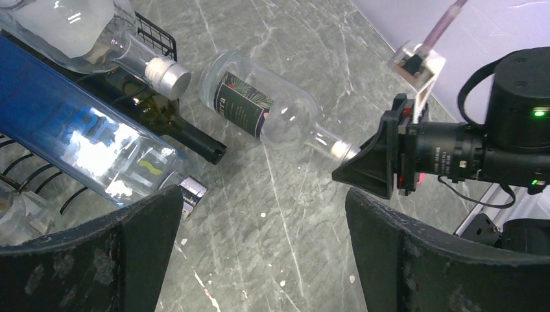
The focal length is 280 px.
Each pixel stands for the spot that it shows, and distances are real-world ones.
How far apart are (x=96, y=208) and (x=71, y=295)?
328mm

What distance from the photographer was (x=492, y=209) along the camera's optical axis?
21.47 inches

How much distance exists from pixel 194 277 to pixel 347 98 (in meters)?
0.41

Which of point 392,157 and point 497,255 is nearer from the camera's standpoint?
point 497,255

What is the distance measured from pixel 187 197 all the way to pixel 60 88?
0.423 ft

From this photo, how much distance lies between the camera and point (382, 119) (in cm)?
28.2

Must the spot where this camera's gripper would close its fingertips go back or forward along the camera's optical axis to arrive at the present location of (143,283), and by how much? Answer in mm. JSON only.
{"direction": "back", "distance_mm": 45}

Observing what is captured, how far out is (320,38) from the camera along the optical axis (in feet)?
1.92

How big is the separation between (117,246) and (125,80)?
0.31 meters

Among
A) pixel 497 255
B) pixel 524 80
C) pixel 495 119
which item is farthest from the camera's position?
pixel 495 119

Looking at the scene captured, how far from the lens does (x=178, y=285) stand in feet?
1.11

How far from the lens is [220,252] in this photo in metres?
0.37

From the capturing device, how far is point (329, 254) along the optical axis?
16.17 inches

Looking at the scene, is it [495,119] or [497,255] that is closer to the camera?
[497,255]

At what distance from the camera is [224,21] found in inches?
20.55

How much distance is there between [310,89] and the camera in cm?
52.1

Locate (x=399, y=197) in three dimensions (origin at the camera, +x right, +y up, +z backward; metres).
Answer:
(0.219, -0.069, -0.488)

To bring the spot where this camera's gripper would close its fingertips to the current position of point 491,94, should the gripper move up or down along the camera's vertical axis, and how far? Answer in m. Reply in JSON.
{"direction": "up", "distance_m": 0.068}

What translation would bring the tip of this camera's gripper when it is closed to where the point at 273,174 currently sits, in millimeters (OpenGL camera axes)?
(5, -8, -284)

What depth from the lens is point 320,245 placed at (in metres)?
0.41

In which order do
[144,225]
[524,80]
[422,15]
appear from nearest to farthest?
1. [144,225]
2. [524,80]
3. [422,15]

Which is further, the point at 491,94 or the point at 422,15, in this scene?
the point at 422,15

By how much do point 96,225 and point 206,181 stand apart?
31.2cm

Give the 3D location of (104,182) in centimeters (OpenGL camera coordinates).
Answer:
(-12.7, -1.9, -20.7)

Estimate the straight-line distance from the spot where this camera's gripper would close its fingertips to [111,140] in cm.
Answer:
13.8

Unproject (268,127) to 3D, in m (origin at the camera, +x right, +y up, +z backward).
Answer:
(-0.007, 0.038, -0.360)

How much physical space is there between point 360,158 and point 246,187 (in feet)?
0.56
